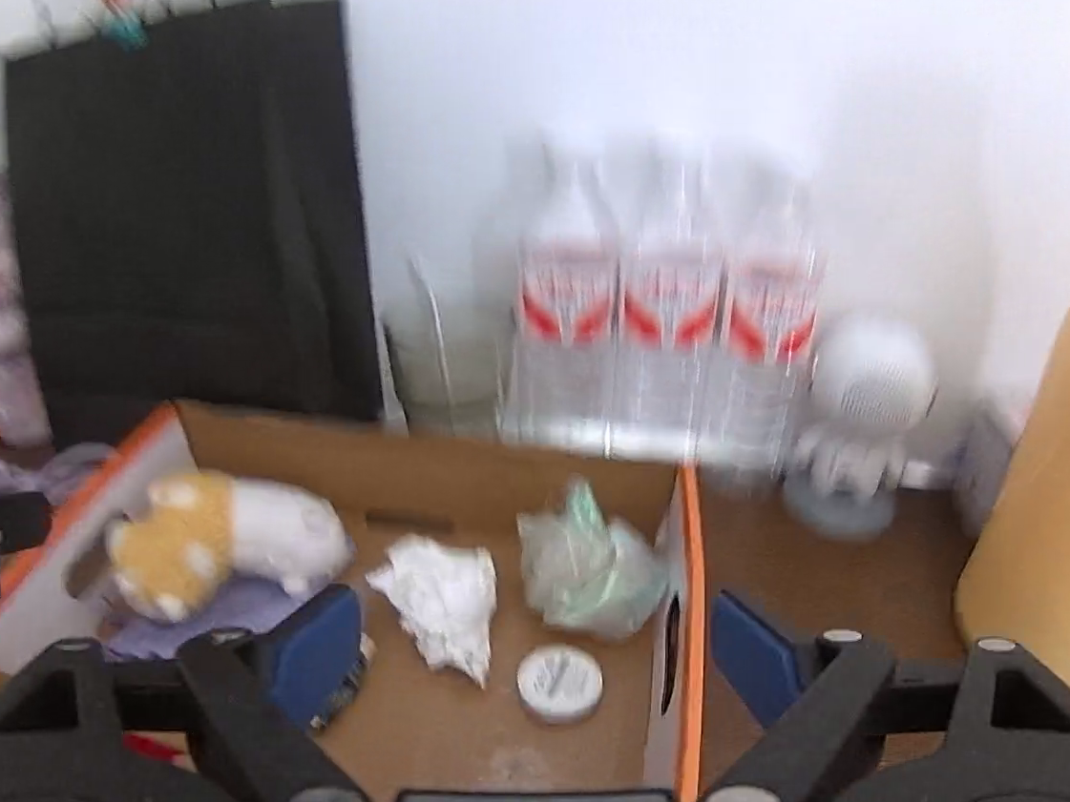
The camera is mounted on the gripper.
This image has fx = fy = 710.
(1) Looking through the camera, which side of the plush toy does the round white disc sit on, left or right?
Solution: Right
(2) When swapping the plush toy and the round white disc, which object travels toward the left of the frame: the round white disc or the plush toy?
Solution: The round white disc
